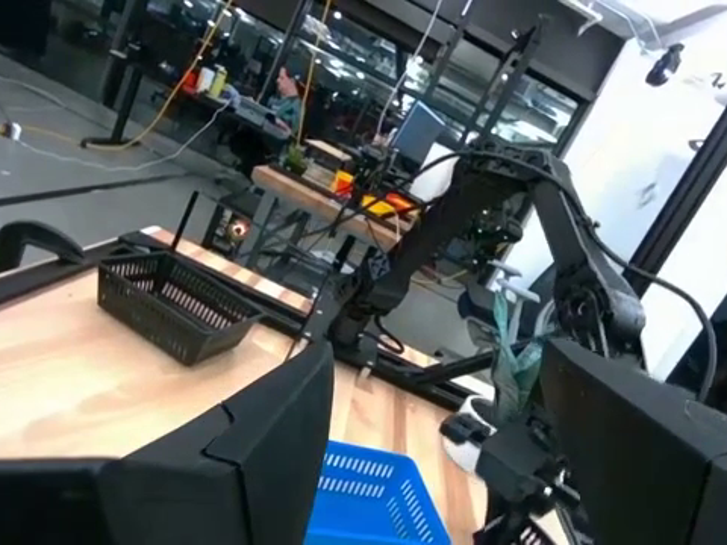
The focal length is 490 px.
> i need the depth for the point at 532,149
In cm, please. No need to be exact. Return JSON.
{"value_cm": 56}
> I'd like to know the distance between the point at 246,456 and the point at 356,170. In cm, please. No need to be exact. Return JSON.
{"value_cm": 238}
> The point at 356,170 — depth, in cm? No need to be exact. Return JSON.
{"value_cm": 239}
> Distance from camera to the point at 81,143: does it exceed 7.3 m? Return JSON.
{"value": false}
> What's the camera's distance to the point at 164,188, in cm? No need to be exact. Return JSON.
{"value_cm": 377}
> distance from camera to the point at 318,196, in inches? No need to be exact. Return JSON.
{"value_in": 83}
